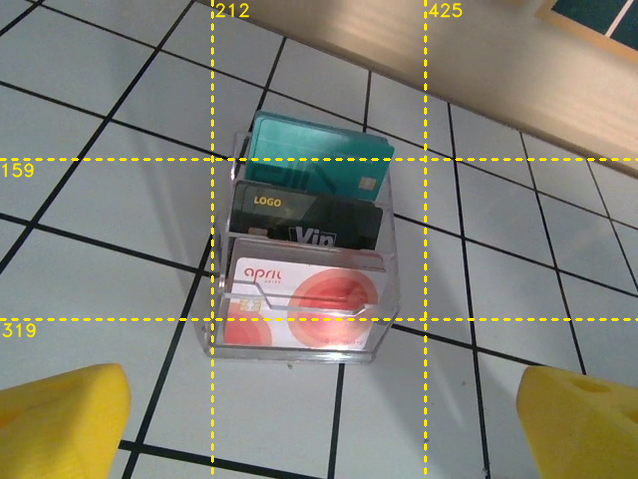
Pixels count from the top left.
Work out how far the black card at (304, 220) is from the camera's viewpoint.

23.2 centimetres

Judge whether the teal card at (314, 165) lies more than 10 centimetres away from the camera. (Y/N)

Y

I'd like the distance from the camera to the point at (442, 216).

34.9 centimetres

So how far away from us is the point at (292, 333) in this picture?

22.5 centimetres

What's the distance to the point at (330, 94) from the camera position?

39.2 centimetres

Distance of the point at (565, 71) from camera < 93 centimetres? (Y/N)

Y

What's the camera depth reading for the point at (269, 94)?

36.2 centimetres

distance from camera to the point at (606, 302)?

35.7 centimetres

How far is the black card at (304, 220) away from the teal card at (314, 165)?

3.8 centimetres

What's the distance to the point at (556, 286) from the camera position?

34.7 centimetres

